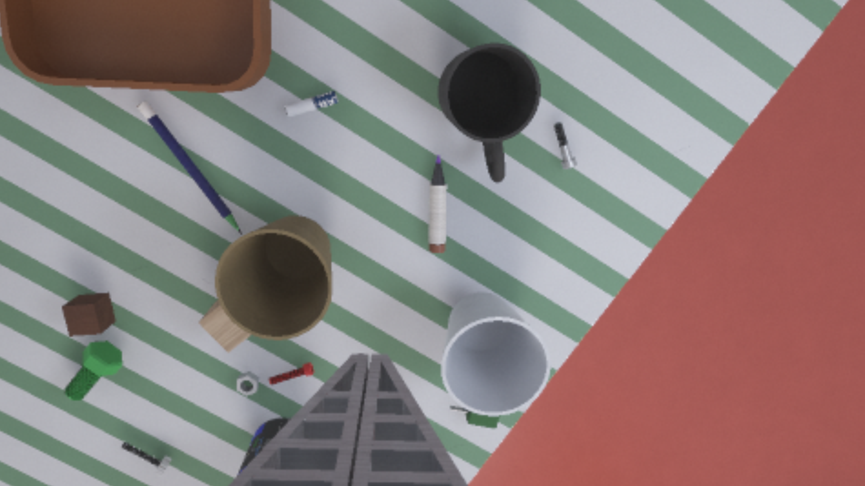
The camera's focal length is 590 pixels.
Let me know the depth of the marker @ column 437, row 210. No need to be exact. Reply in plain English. About 20 inches.
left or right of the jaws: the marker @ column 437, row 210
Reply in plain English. Right, as far as I can tell.
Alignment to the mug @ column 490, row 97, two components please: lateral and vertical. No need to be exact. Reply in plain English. Translate 3 inches to the right and 1 inch up.
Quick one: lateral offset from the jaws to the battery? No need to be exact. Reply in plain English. Roughly 3 inches to the left for the battery.
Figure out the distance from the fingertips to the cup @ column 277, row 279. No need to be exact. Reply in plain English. Around 15 inches to the cup @ column 277, row 279.
